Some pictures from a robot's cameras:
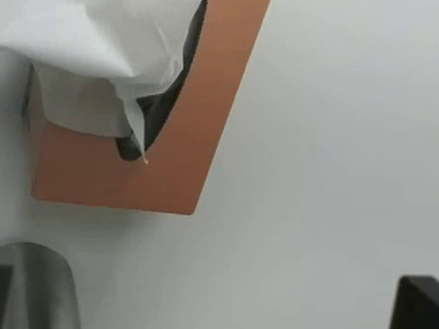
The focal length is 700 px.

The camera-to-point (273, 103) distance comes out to 61.8 centimeters.
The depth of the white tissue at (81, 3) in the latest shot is 33.3 centimeters.
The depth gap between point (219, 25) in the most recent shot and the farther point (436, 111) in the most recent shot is 24.4 centimeters.
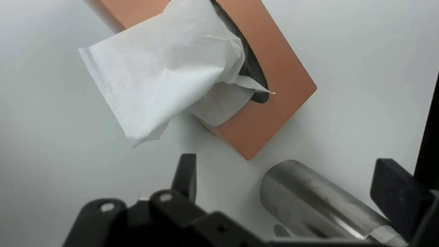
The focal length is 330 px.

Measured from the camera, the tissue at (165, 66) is 23.3 centimeters away.
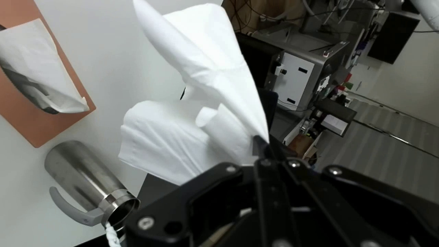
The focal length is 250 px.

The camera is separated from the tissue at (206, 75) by 16.6 centimeters.
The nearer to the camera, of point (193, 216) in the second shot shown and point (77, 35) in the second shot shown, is point (193, 216) in the second shot shown.
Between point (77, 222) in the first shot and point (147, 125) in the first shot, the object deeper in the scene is point (77, 222) in the first shot.
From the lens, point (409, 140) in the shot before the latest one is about 65.9 centimeters away.
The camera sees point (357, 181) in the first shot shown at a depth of 69.1 centimeters.
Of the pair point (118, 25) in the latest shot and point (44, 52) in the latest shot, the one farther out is point (118, 25) in the latest shot.
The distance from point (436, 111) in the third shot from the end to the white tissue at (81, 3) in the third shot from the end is 42.2 centimeters.
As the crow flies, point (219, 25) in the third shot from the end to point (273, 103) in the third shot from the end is 19.8 centimeters.
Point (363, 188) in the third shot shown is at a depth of 10.7 centimeters.
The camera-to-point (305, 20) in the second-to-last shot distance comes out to 49.0 centimeters.
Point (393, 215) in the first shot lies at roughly 72.8 centimeters from the camera.
